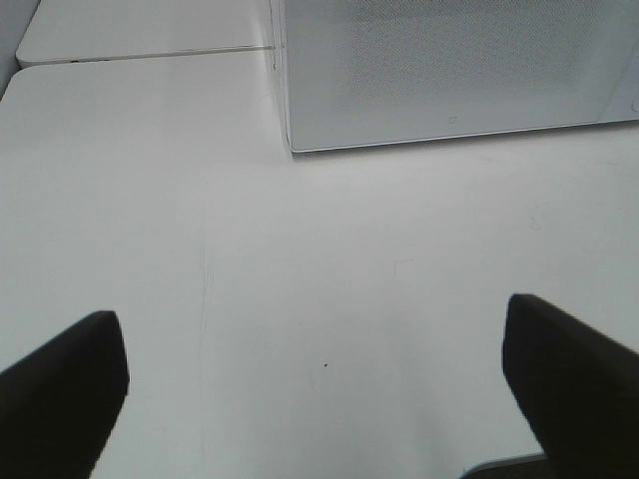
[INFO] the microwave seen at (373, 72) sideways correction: Right by 5.8 cm.
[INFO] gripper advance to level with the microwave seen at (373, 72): 38.2 cm.
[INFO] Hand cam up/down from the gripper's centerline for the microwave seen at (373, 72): Up.
